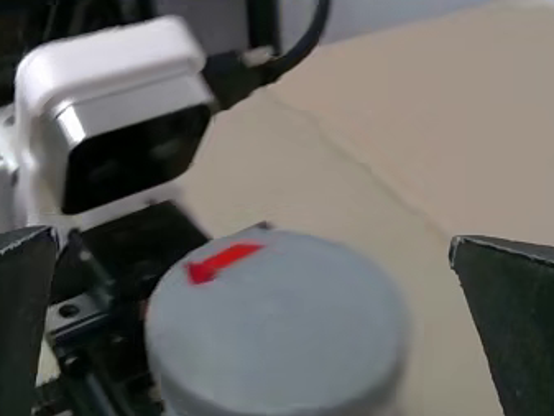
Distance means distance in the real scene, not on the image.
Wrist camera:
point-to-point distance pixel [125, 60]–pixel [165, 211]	55 mm
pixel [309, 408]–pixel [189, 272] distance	42 mm
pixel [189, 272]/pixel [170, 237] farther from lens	Pixel [170, 237]
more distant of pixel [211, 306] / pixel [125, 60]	Pixel [125, 60]
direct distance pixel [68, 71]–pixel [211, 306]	69 mm
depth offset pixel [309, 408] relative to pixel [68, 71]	-41 mm
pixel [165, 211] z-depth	197 mm
